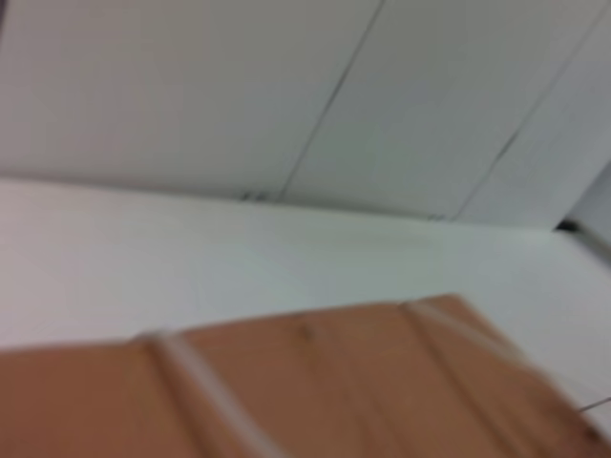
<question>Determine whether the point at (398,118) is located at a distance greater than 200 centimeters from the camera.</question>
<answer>no</answer>
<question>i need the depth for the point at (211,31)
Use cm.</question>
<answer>Around 61.3 centimeters.</answer>
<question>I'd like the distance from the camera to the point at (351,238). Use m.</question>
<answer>Approximately 0.827 meters.</answer>
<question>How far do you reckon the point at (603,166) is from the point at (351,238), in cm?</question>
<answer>I get 68.7 centimeters.</answer>
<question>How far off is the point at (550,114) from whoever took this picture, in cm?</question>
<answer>Looks like 97.4 centimeters.</answer>
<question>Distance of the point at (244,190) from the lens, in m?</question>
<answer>Its depth is about 0.779 meters.</answer>
